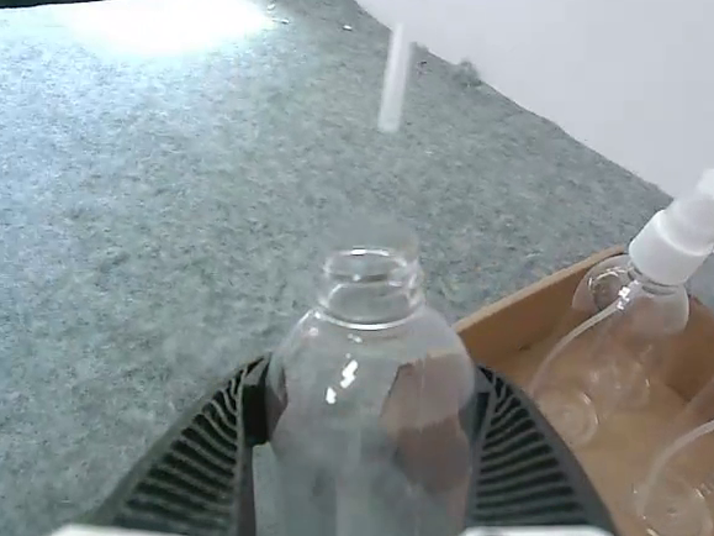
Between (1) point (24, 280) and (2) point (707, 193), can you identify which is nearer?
(2) point (707, 193)

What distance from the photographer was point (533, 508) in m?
0.084

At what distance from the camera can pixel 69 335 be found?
269 mm

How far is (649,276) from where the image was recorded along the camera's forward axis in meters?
0.206

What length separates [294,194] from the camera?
1.212 ft

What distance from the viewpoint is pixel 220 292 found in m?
0.300

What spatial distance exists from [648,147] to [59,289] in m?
0.429

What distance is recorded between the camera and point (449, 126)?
471mm

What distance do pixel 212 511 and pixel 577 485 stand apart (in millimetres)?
56

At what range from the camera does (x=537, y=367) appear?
0.961ft

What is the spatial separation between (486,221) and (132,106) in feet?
0.883

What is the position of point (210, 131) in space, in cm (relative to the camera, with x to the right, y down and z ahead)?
(-10.6, -9.9, 40.6)

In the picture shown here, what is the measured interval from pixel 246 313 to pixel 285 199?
3.91 inches

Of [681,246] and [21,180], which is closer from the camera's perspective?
[681,246]

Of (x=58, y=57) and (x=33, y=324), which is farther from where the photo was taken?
(x=58, y=57)

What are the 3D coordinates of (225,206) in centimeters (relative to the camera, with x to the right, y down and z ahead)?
(-8.2, -3.8, 34.9)

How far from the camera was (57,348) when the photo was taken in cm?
26.3
